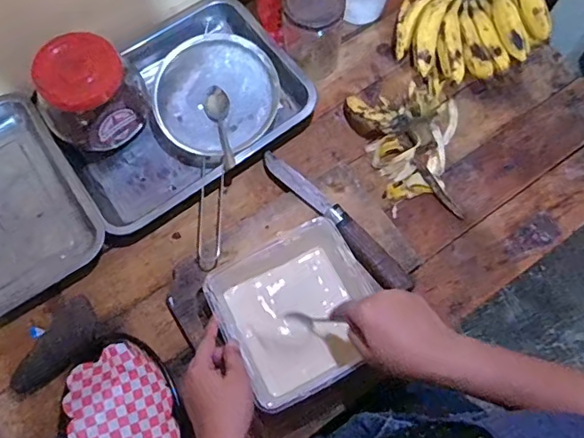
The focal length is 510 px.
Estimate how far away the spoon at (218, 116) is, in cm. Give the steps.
Edge pixels: (216, 86), (224, 171)
Real size parallel to the image plane ≈ 11.9 cm
Apparent size = √((224 - 216)² + (171 - 86)²) = 85 px
Depth = focal length · real size / apparent size = 510 · 11.9 / 85 = 71.4 cm
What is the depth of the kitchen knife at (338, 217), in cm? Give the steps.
Edge pixels: (266, 151), (405, 289)
Real size parallel to the image plane ≈ 25.8 cm
Apparent size = √((405 - 266)² + (289 - 151)²) = 196 px
Depth = focal length · real size / apparent size = 510 · 25.8 / 196 = 67.1 cm
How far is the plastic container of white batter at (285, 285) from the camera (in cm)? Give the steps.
Edge pixels: (226, 340), (367, 271)
Real size parallel to the image plane ≈ 18.8 cm
Apparent size = √((367 - 226)² + (340 - 271)²) = 157 px
Depth = focal length · real size / apparent size = 510 · 18.8 / 157 = 61.1 cm
